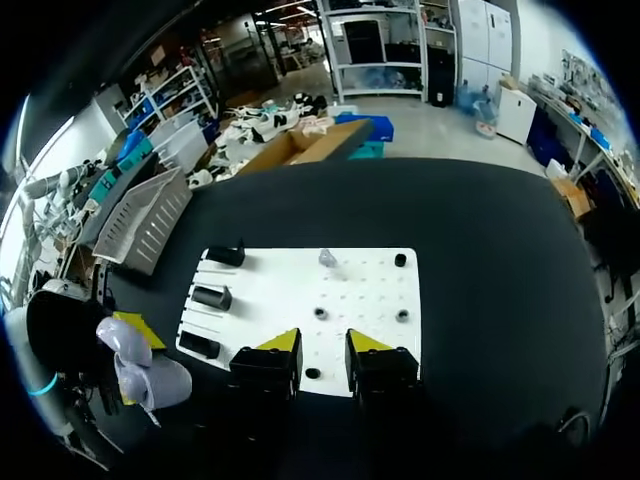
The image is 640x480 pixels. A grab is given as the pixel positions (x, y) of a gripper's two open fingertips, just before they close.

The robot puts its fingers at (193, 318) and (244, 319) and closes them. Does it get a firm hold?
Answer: No

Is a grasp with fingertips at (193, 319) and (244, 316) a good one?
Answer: No

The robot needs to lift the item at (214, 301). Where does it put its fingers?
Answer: [[195, 304], [246, 298]]

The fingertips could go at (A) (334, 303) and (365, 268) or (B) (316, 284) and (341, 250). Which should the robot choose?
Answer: B

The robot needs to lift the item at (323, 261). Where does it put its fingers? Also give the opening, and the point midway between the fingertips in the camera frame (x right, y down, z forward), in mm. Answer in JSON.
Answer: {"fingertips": [[314, 274], [347, 261]], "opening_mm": 37, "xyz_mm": [7, 18, 225]}

